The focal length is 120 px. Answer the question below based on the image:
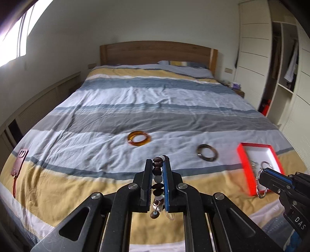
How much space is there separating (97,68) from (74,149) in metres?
1.329

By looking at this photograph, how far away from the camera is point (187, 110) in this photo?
2.046 ft

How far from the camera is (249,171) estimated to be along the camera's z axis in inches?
11.10

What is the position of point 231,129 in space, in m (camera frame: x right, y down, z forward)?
(0.357, -0.015, 0.499)

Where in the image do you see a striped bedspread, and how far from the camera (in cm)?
[135, 101], 68.4 cm

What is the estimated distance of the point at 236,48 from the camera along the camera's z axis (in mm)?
1394

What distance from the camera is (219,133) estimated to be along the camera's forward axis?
18.68 inches

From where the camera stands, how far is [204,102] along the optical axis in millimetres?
734

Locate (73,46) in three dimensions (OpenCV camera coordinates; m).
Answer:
(-1.337, -1.362, 1.177)

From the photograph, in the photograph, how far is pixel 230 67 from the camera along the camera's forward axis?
1.637 metres

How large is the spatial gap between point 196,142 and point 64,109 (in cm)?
77.4

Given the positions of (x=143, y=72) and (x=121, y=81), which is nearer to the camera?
(x=121, y=81)

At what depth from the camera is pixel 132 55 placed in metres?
1.485

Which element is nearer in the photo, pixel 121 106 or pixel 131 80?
pixel 121 106

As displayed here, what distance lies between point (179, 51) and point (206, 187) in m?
1.824

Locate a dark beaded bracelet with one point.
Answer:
(157,180)

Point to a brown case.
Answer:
[19,162]

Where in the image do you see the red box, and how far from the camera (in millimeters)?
(244, 165), 318 millimeters

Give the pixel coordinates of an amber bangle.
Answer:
(139, 138)

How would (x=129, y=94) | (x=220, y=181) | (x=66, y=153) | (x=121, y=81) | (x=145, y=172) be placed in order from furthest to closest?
(x=121, y=81), (x=129, y=94), (x=66, y=153), (x=220, y=181), (x=145, y=172)

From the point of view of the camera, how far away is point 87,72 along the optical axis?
5.307 ft

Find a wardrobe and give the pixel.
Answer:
[280,68]

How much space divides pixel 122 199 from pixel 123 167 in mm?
277
